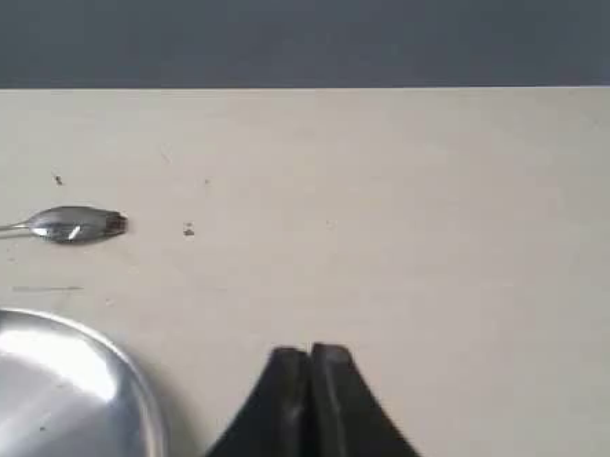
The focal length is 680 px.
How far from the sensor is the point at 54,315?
0.382 m

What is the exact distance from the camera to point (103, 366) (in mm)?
356

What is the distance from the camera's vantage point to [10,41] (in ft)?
2.683

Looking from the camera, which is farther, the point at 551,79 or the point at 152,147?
the point at 551,79

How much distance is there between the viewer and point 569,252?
1.521ft

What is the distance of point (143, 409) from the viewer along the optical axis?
1.083ft

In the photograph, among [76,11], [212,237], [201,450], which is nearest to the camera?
[201,450]

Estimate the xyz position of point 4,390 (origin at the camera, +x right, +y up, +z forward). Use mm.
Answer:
(-155, -84, 357)

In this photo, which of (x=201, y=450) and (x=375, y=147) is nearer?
(x=201, y=450)

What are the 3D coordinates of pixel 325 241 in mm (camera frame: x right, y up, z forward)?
(15, -9, 476)

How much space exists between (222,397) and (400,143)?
0.994 feet

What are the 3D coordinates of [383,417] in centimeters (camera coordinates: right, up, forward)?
(1.1, -2.6, 9.2)

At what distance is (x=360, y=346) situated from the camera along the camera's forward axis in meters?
0.395

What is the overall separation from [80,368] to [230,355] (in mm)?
81

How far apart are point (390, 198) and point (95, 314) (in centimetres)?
23.0

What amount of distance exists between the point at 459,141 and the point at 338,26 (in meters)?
0.286

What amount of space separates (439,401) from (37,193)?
345 millimetres

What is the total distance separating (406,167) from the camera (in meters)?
0.556

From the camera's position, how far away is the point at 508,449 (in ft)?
1.111

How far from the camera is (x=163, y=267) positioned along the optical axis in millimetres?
456

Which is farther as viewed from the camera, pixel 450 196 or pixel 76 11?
pixel 76 11

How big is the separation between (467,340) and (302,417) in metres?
0.323

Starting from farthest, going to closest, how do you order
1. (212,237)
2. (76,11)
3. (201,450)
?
(76,11), (212,237), (201,450)
